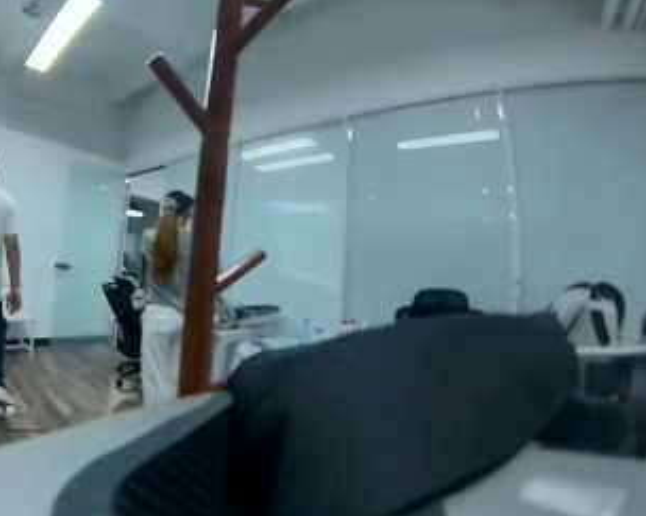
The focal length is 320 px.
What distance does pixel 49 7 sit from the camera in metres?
1.73

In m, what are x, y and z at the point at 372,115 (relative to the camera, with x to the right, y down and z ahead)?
(0.428, -1.112, 2.468)

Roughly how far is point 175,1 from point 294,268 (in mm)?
2628

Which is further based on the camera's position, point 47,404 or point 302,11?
point 302,11

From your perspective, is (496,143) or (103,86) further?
(103,86)

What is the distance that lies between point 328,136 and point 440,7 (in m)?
1.47

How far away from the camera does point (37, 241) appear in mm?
2777

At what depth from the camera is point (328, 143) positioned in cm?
260.2

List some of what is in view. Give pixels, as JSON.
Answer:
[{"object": "cloth", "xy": [396, 408]}]

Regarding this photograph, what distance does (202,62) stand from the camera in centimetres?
312.7

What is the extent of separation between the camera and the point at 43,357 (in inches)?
101.05

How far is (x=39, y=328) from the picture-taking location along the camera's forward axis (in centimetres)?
280.2

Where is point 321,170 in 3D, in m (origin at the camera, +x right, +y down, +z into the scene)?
(0.006, -0.711, 2.604)

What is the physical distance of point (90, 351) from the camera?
318.2 cm

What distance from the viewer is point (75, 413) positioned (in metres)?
1.79

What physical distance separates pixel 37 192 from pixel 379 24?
411.0cm

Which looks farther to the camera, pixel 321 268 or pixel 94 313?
pixel 94 313

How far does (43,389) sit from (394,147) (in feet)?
11.51
